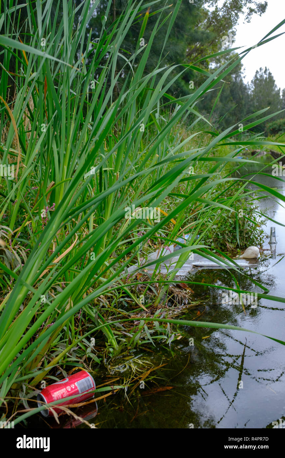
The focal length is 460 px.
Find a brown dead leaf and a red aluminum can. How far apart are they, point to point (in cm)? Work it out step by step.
Brown dead leaf: at (156, 390), depth ≈ 96.1 cm
Red aluminum can: at (66, 390), depth ≈ 90.4 cm
Gap across the image ≈ 18.0 cm
Depth gap = 96.1 − 90.4 = 5.7 cm
Total distance = √(gap across the image² + depth gap²) = √(18.0² + 5.7²) = 18.9 cm
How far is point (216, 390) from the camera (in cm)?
95.4
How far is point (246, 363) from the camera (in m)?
1.034
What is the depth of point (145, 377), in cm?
100.0
